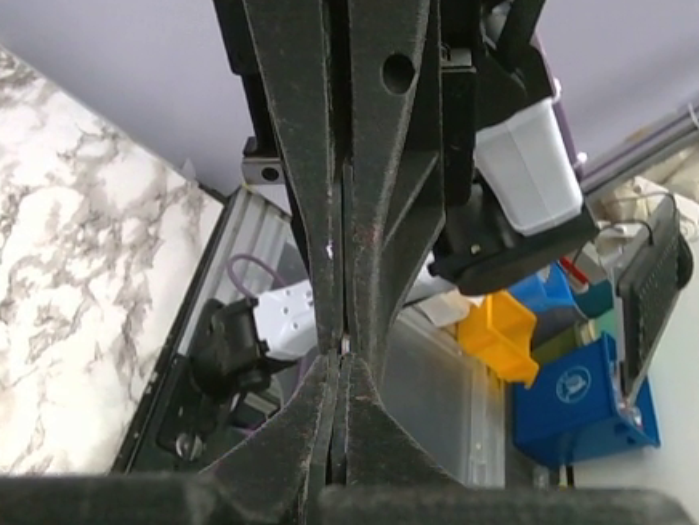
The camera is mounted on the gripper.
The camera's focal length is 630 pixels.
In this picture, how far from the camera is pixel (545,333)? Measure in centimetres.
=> 268.2 centimetres
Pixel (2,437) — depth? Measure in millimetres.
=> 562 millimetres
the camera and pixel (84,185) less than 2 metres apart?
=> yes
